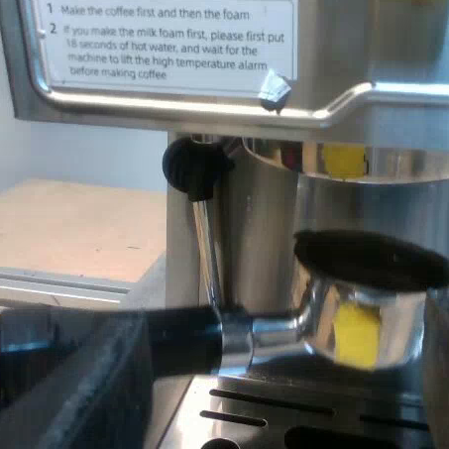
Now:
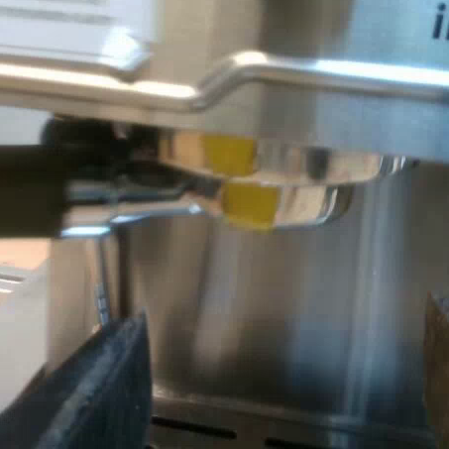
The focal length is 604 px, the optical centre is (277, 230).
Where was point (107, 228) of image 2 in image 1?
moved
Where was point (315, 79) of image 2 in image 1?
[419, 99]
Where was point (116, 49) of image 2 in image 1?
[268, 86]
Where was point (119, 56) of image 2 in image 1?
[270, 91]
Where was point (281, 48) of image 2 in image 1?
[392, 78]
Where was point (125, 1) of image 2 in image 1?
[275, 51]
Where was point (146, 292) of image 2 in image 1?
[246, 289]
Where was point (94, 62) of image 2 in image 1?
[251, 97]
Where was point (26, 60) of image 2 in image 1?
[200, 98]
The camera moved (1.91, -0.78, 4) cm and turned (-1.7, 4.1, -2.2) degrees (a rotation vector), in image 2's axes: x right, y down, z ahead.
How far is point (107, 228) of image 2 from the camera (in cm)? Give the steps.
In image 1: it moved, so can't triangulate
Estimated depth: about 17.6 cm
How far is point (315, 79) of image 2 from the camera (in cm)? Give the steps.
In image 1: (419, 99)
Lens distortion: small
Without the rotation = (419, 99) rotated by (1.7, -4.1, 2.2) degrees = (380, 87)
Parallax in x = 380 - 315 = 65 px
Pixels from centre = 380 - 277 = 103 px
Depth = (focal length * move right - pixels from centre * move ahead) / parallax = (604 * 1.91 - 103 * 4) / 65 = (1153.64 - 412) / 65 = 741.64 / 65 = 11.4 cm
